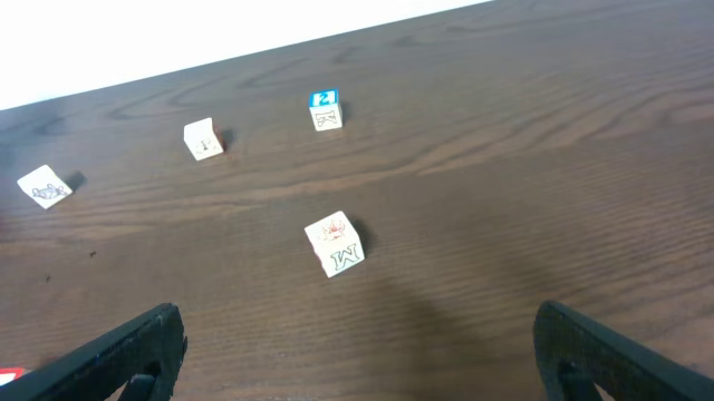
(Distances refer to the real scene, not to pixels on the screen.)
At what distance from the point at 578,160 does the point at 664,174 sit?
0.059 meters

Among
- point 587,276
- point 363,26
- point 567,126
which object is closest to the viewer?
point 587,276

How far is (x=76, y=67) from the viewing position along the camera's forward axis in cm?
56.7

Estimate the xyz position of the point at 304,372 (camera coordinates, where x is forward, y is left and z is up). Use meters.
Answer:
(0.220, 0.030, -0.106)

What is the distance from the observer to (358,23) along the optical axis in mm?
564

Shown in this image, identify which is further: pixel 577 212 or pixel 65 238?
pixel 65 238

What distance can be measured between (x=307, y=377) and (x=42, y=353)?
7.89 inches

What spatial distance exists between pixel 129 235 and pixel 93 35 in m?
0.395

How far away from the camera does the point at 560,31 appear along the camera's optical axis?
450 mm

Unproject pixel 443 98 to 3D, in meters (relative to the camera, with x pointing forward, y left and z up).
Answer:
(0.393, -0.097, 0.109)

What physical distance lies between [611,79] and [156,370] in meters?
0.451

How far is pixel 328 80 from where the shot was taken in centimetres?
46.2

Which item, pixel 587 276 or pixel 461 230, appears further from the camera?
pixel 461 230

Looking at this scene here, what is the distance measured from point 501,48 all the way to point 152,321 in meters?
0.481

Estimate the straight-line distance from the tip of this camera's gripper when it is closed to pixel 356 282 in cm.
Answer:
16.3

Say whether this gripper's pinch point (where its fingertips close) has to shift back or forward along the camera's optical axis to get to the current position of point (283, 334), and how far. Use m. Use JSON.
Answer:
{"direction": "forward", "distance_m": 0.144}

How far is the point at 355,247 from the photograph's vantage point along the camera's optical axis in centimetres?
25.6

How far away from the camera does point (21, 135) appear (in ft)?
1.649

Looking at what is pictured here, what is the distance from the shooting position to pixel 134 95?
530 mm

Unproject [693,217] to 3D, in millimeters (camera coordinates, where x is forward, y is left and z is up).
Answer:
(247, -234, -13)

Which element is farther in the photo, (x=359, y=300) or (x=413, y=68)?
(x=413, y=68)

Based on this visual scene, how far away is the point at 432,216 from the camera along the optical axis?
28.6 centimetres

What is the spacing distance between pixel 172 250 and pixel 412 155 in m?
0.228

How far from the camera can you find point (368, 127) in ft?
1.246

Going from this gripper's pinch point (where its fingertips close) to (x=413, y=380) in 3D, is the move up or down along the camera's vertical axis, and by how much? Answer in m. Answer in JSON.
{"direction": "down", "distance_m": 0.069}

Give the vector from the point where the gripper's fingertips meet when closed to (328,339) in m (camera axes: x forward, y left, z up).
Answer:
(0.137, 0.016, -0.055)

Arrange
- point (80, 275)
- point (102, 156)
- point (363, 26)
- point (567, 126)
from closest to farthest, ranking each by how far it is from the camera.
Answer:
1. point (80, 275)
2. point (567, 126)
3. point (102, 156)
4. point (363, 26)
